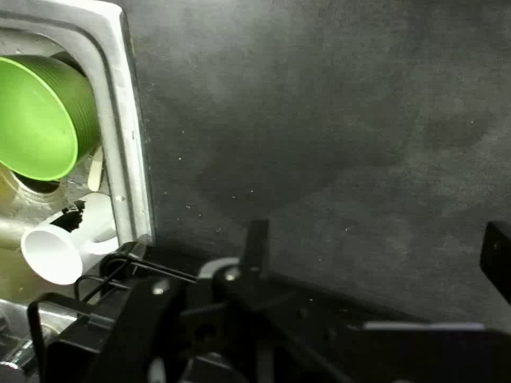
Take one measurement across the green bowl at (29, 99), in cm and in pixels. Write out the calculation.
Real size ~ 12.2 cm
Edge pixels: (31, 56), (31, 178)
Apparent size = 178 - 56 = 122 px
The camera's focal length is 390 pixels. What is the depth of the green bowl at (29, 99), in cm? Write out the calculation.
Depth = focal length * real size / apparent size = 390 * 12.2 / 122 = 39.0 cm
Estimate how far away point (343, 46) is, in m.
0.295
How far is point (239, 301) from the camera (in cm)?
10.1
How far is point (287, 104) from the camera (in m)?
0.326
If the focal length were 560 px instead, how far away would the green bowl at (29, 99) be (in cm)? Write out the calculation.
Depth = focal length * real size / apparent size = 560 * 12.2 / 122 = 56.0 cm
